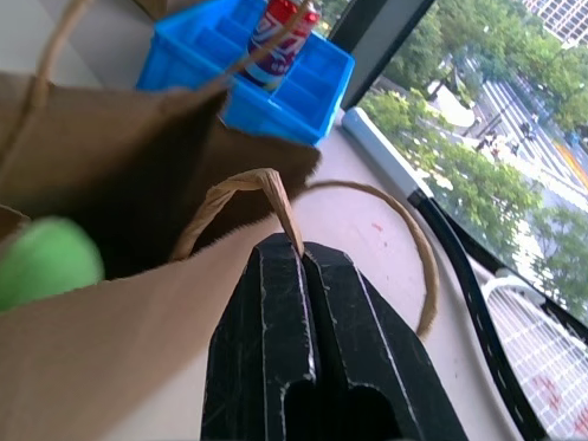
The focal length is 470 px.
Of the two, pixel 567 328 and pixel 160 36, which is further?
pixel 567 328

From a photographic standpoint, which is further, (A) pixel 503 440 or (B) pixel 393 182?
(B) pixel 393 182

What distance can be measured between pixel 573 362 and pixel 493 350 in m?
0.13

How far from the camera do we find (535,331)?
50.7 cm

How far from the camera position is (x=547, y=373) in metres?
0.47

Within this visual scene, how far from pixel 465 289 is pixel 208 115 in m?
0.36

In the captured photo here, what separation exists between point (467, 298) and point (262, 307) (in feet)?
1.52

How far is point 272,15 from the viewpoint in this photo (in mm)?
492

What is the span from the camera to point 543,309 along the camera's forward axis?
54.3 centimetres

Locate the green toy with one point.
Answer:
(32, 261)

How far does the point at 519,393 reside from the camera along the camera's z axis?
0.41 metres

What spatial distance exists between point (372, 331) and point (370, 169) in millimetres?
553

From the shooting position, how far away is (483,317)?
1.525ft

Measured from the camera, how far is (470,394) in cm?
41.4

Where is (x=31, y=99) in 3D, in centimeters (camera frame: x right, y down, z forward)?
(-10.0, -4.6, 16.8)

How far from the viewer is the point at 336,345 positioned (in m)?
0.06

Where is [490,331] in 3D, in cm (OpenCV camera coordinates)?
(18.2, 10.3, 45.3)
